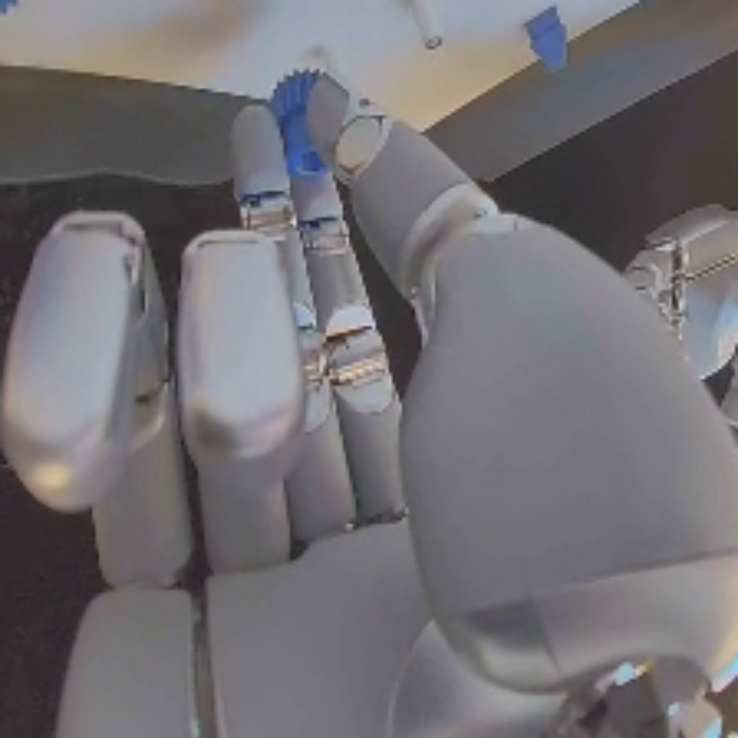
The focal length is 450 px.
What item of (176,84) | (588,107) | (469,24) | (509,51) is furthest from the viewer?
(588,107)

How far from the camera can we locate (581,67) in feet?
0.970

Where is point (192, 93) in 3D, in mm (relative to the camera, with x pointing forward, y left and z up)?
(155, 73, 83)

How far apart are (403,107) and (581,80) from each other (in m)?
0.199

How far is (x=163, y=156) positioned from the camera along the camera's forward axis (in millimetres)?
192

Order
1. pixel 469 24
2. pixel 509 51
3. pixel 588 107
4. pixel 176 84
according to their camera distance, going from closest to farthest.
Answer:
pixel 176 84, pixel 469 24, pixel 509 51, pixel 588 107

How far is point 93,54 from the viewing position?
108mm

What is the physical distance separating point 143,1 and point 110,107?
0.052 metres

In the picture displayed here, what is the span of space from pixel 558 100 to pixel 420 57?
248 mm

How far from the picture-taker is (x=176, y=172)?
215 mm

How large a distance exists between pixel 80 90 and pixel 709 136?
2.471 feet

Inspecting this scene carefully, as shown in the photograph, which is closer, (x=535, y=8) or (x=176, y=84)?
(x=176, y=84)

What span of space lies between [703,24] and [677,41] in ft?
0.102

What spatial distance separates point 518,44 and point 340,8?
13.7cm

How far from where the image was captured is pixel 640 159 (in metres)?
0.567

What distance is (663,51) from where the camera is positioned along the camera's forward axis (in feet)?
1.048

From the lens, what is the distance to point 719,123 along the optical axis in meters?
0.487

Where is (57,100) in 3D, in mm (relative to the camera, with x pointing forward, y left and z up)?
(121, 110, 66)

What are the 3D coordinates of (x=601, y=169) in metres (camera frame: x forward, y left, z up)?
(0.605, -0.367, 0.245)

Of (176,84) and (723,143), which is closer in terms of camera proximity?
(176,84)

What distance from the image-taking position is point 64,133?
5.53 inches

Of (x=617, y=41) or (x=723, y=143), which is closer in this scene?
(x=617, y=41)

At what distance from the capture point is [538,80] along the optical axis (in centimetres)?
29.5
